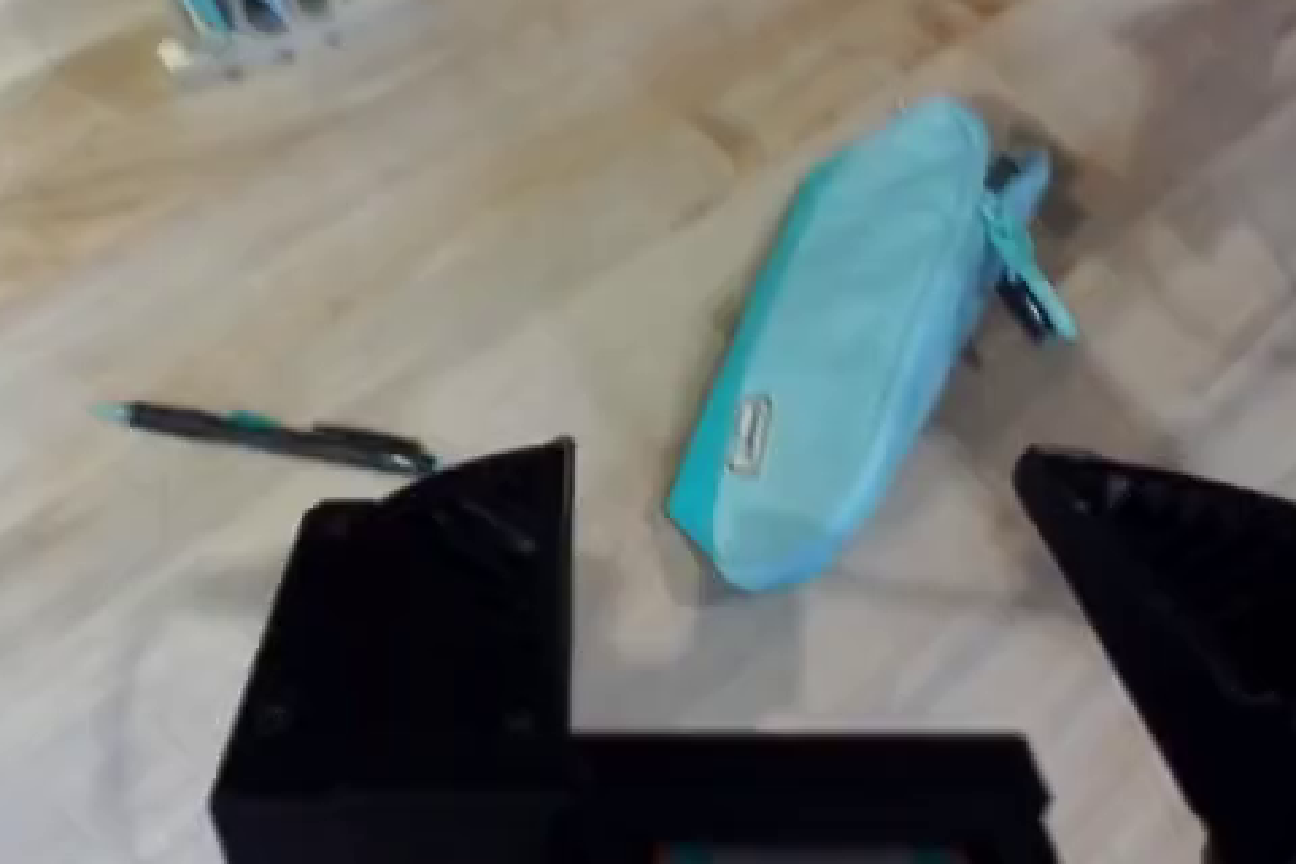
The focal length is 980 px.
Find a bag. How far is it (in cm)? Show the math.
Pixel: (903, 241)
Edge pixels: (667, 511), (1046, 157)
Span in the image = √((1046 - 667)² + (511 - 157)²) = 519 px
Physical span ≈ 22.5 cm
Depth = focal length · physical span / span in the image = 980 · 22.5 / 519 = 42.5 cm
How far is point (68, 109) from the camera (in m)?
0.45
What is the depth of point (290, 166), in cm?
45.8
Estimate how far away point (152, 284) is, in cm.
43.2
